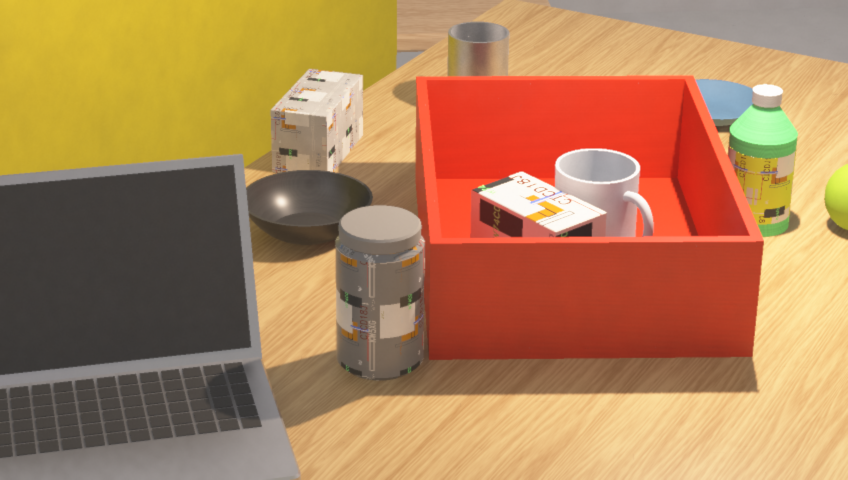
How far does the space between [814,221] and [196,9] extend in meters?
0.785

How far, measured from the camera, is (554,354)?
5.862ft

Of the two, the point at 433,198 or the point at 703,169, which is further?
the point at 703,169

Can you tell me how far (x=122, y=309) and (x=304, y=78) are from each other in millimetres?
542

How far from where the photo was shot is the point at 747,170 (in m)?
1.990

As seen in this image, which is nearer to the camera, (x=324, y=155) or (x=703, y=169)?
(x=703, y=169)

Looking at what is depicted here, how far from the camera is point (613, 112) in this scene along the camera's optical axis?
2104mm

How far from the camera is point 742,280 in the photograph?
1.759 metres

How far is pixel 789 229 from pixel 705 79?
368 mm

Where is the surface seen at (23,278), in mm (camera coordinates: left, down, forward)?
(354, 34, 1715)

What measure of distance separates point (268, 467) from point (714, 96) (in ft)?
3.129

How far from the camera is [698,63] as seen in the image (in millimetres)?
2460

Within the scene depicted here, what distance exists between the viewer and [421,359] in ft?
5.796

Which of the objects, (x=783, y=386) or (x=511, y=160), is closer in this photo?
(x=783, y=386)

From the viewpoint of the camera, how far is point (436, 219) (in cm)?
177.5

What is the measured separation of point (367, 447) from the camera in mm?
1651

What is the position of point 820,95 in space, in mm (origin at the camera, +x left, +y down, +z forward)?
(-484, -176, 2368)
